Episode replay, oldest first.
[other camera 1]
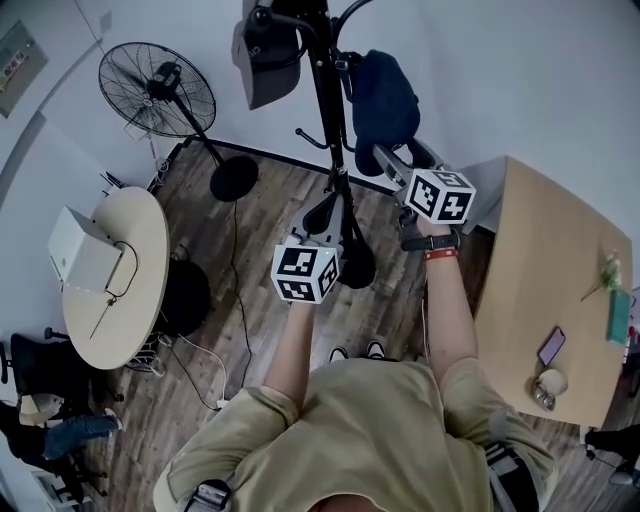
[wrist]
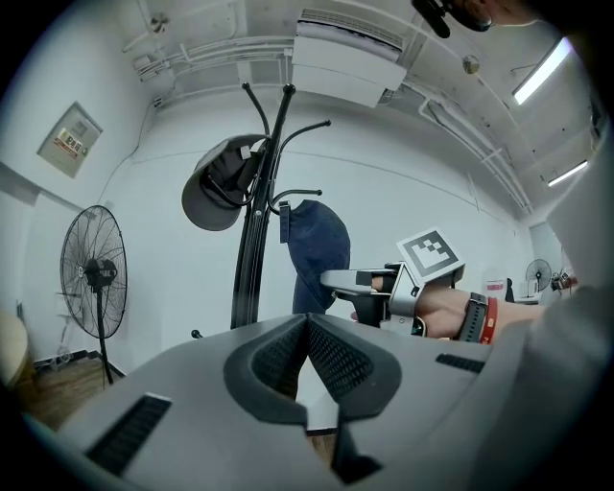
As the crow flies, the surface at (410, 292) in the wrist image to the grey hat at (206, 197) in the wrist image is 35.0cm.
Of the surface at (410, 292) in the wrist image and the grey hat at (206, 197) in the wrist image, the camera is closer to the surface at (410, 292) in the wrist image.
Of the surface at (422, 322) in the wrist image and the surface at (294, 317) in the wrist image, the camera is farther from the surface at (422, 322) in the wrist image.
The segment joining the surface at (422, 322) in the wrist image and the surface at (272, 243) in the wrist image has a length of 82.0cm.
